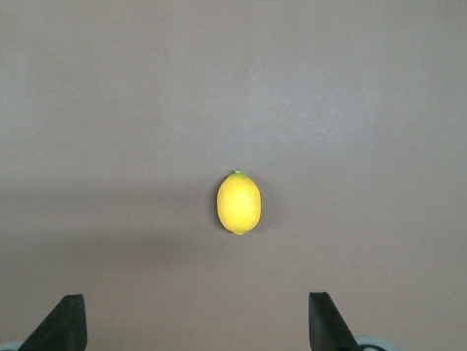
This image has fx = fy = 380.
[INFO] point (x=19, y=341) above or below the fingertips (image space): below
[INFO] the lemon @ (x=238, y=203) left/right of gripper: right
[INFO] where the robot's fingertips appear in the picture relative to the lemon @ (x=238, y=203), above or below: below
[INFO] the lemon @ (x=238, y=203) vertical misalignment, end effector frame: 44 millimeters down
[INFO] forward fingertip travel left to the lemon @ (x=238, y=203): 368 millimeters
